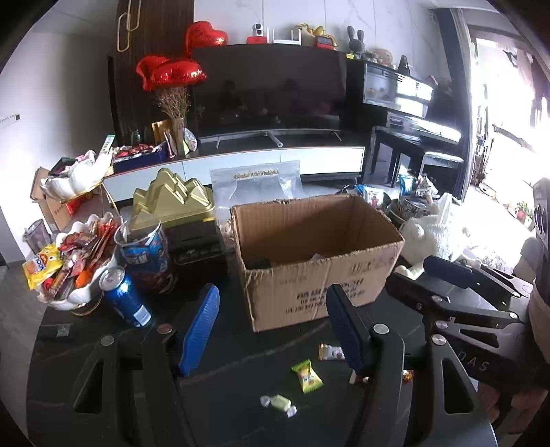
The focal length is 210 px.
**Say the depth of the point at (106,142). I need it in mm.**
354 millimetres.

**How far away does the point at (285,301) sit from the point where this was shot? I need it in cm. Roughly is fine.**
27 centimetres.

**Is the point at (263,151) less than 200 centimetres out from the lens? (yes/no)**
Yes.

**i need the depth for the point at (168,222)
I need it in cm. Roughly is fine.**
41 centimetres.

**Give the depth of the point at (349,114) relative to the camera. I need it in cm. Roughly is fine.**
149 centimetres.

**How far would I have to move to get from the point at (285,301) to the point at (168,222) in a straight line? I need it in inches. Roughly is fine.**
12 inches.

